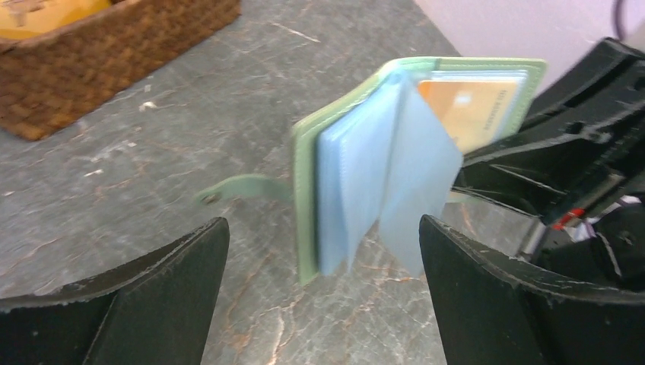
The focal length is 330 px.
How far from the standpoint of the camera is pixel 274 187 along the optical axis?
289 mm

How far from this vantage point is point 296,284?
256 millimetres

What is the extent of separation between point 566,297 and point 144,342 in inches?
3.72

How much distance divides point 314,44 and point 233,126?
0.189m

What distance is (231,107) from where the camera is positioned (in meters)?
0.309

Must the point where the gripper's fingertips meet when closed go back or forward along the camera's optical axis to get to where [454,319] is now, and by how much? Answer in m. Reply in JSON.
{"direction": "back", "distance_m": 0.042}

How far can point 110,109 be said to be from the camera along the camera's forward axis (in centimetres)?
25.2

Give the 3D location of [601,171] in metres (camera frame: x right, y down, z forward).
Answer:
(0.155, -0.007, 0.185)

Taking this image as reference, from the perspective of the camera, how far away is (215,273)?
0.428ft

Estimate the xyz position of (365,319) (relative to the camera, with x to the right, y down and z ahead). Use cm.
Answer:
(3.1, 11.2, 26.9)

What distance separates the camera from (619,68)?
17.6 cm

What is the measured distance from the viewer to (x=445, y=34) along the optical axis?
679mm

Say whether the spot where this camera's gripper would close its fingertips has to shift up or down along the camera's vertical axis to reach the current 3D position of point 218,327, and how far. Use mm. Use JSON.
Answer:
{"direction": "down", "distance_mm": 77}

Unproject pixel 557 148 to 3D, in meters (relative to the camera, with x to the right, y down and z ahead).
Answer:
(0.135, -0.020, 0.192)

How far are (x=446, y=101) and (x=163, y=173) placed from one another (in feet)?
0.671

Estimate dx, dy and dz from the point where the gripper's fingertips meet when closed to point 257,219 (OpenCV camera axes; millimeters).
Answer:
(-55, 11, 118)

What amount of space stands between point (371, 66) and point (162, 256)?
0.423 m

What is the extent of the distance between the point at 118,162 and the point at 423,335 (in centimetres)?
28.5

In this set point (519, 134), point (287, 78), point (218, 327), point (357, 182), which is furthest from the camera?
point (287, 78)

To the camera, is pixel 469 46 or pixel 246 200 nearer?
pixel 246 200

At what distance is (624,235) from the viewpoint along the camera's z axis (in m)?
0.329

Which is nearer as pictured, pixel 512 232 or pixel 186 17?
pixel 186 17

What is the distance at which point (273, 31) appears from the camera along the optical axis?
393 millimetres

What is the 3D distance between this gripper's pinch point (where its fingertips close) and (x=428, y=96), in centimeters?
8.5

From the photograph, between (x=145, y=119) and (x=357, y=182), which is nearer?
(x=357, y=182)

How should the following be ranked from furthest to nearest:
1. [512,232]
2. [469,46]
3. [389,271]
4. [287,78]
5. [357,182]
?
[469,46] > [512,232] > [287,78] > [389,271] > [357,182]

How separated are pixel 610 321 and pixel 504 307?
0.030 metres
